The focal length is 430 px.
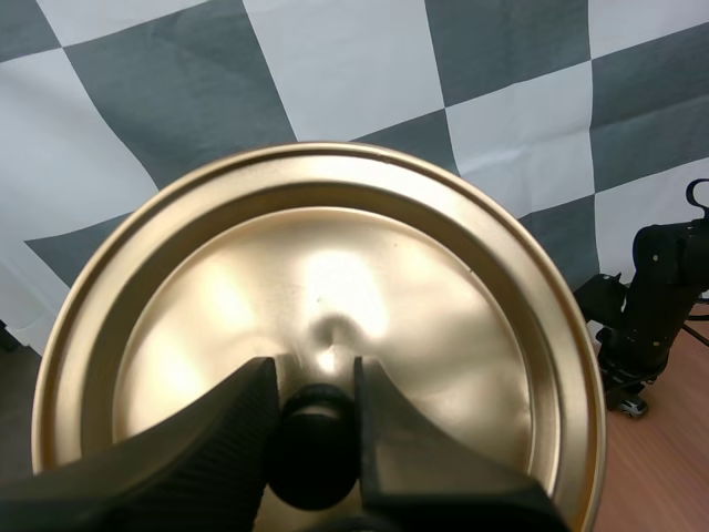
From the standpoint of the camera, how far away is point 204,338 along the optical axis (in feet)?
0.479

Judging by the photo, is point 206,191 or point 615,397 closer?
point 206,191

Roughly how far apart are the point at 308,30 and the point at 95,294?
1.161ft

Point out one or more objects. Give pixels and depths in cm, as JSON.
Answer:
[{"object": "golden lid", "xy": [332, 276], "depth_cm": 14.8}]

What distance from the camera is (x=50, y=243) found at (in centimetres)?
46.2

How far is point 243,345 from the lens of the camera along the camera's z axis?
0.474 ft

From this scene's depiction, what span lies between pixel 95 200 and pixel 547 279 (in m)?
0.462

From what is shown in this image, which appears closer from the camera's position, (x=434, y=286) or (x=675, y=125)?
(x=434, y=286)

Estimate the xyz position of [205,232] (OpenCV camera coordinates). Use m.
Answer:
(-0.055, -0.011, 0.150)

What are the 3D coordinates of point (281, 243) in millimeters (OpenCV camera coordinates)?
(-28, -8, 151)

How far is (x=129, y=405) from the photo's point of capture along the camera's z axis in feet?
0.480

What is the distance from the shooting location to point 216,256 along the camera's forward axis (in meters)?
0.151

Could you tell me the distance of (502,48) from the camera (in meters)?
0.428

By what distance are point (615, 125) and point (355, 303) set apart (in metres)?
0.468

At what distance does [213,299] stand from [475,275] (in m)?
0.091

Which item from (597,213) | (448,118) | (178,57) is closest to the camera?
(178,57)

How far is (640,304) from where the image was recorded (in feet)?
1.345

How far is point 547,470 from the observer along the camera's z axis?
13.7cm
